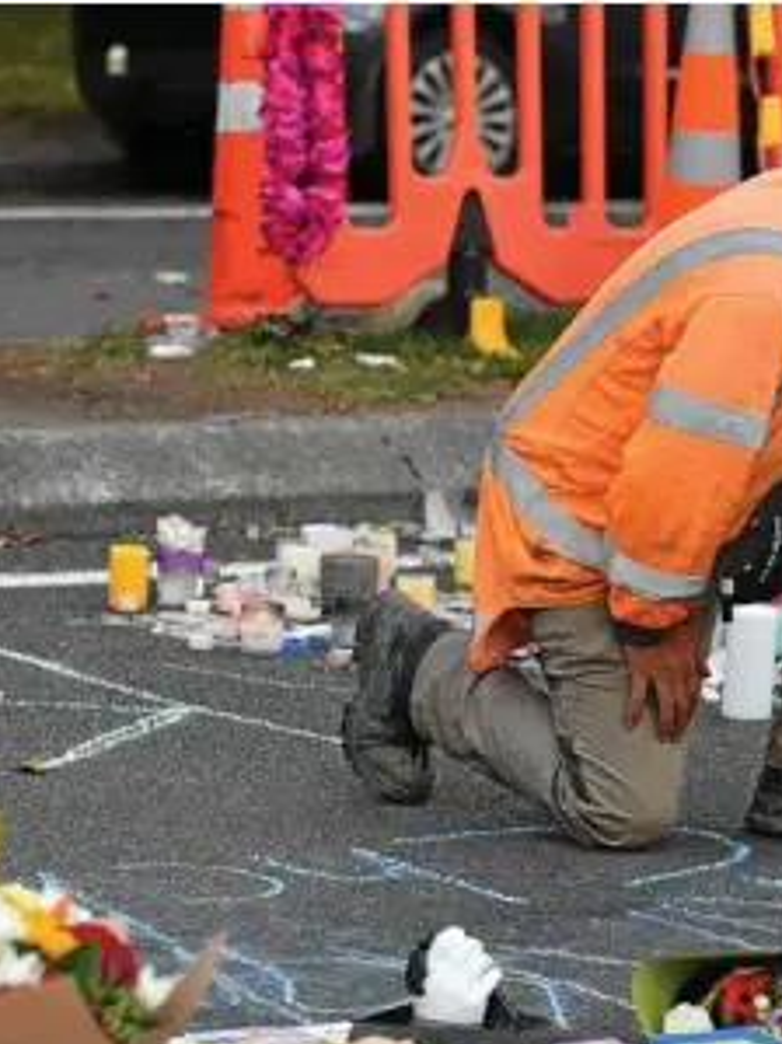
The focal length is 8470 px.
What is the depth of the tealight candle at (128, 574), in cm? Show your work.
Opposite edges: (129, 541), (128, 614)
Actual size ≈ 14.3 cm
Size in pixels = sqrt((129 - 128)^2 + (614 - 541)^2) = 73 px
Distance = focal length * actual size / size in pixels = 8470 * 14.3 / 73 = 1659.2 cm
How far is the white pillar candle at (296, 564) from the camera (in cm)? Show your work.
Opposite edges: (299, 540), (299, 596)
Actual size ≈ 11.2 cm
Size in pixels = 596 - 540 = 56 px
Distance = focal length * actual size / size in pixels = 8470 * 11.2 / 56 = 1694.0 cm
